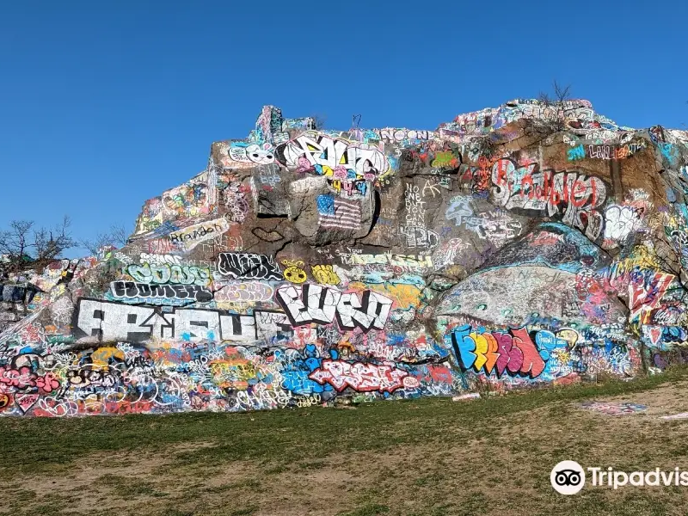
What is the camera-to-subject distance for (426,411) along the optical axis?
15.9 meters

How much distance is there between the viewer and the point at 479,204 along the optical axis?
23.3 meters

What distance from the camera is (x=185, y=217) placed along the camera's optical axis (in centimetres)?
2351

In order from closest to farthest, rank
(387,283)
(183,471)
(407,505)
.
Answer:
(407,505), (183,471), (387,283)

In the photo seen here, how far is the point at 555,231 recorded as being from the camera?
71.2 ft

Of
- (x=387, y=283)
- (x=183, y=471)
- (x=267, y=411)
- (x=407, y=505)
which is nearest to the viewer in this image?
(x=407, y=505)

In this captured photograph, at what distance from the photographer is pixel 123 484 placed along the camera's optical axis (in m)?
10.3

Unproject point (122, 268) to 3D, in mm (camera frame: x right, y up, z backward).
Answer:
(-6802, -329, -18914)

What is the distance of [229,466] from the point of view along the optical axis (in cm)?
1124

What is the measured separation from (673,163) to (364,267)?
11951mm

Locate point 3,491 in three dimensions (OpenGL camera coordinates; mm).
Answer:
(-5525, -3784, -10018)

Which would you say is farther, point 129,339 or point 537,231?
point 537,231

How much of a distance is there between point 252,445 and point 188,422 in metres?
3.51

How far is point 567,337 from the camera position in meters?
18.5

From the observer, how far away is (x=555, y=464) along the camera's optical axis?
31.0 feet

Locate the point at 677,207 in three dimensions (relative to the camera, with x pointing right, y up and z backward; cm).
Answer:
(1151, 174, -2085)

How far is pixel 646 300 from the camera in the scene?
19.2 m

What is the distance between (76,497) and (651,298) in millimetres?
17105

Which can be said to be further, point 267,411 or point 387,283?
point 387,283

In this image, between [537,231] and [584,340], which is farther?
[537,231]

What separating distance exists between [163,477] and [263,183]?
12.8 m

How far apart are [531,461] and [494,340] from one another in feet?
29.6

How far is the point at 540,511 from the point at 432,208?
16418 millimetres
